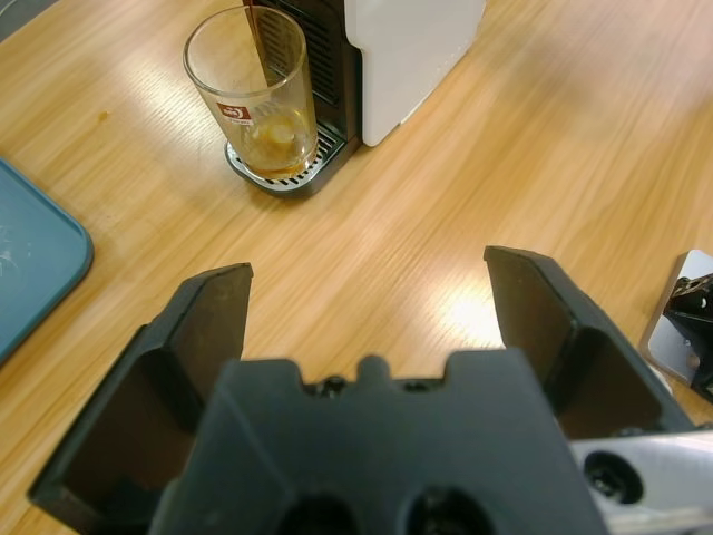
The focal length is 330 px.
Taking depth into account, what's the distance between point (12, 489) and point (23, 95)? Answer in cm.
Around 35.7 cm.
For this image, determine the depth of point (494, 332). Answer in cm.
25.5 cm.
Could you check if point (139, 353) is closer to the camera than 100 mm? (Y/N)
Y
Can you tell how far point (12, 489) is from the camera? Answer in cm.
Close to 21.3 cm.
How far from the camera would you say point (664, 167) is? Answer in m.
The depth is 0.305 m.
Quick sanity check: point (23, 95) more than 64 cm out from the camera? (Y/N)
N
